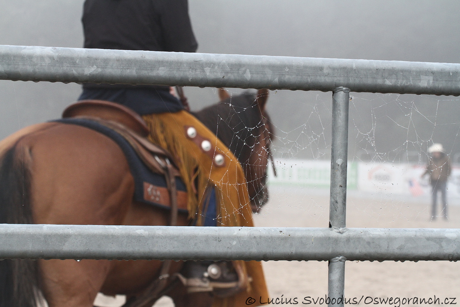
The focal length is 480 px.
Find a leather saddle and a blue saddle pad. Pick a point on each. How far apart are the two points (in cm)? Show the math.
Leather saddle: pixel (176, 201), depth: about 203.9 cm
Blue saddle pad: pixel (143, 170), depth: about 192.0 cm
Offset in the image plane: about 17.7 cm
Depth offset = 203.9 - 192.0 = 11.9 cm
Total distance = sqrt(offset in the image plane^2 + depth offset^2) = sqrt(17.7^2 + 11.9^2) = 21.3 cm
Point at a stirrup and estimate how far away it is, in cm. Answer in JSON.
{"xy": [210, 277], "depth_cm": 222.9}
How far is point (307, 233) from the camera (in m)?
1.15
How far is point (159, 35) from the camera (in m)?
2.29
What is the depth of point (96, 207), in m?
1.76
